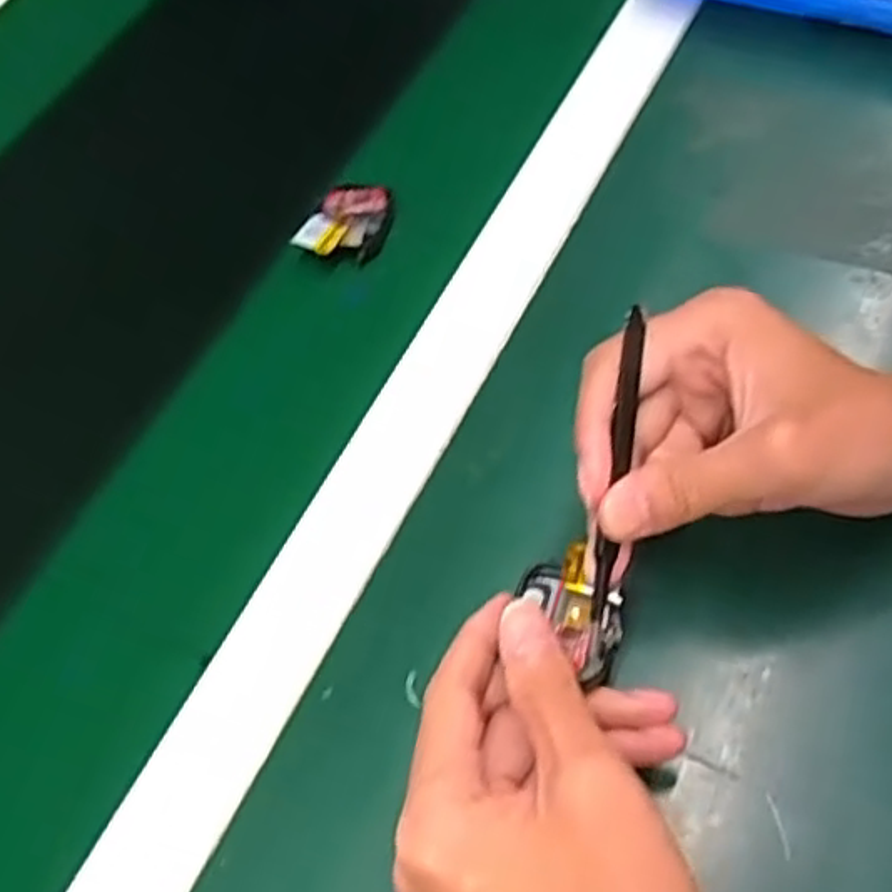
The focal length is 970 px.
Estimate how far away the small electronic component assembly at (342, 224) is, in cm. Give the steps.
Edge pixels: (295, 231), (389, 231)
Physical span ≈ 4.8 cm
Span in the image = 389 - 295 = 94 px
Depth = focal length × physical span / span in the image = 970 × 4.8 / 94 = 49.5 cm
